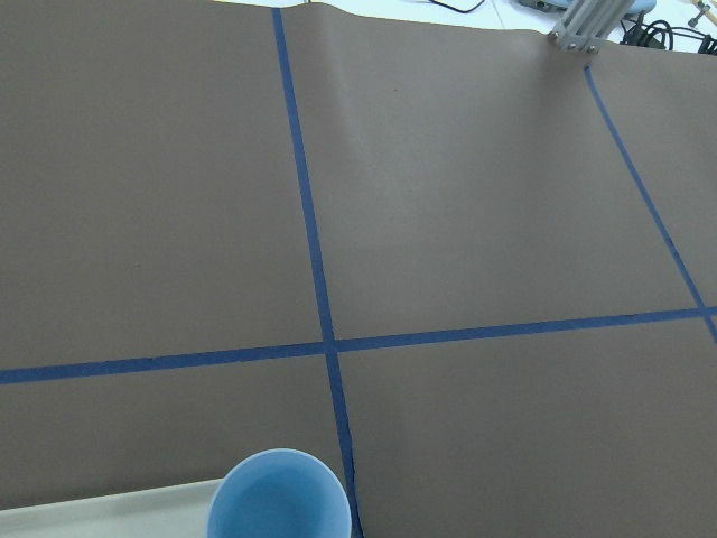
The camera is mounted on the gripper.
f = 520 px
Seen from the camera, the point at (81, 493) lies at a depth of 13 inches.
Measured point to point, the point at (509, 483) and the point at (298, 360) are 7 inches apart.
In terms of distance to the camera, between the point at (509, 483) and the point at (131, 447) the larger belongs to the point at (509, 483).
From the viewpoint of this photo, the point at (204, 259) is 17 inches away.
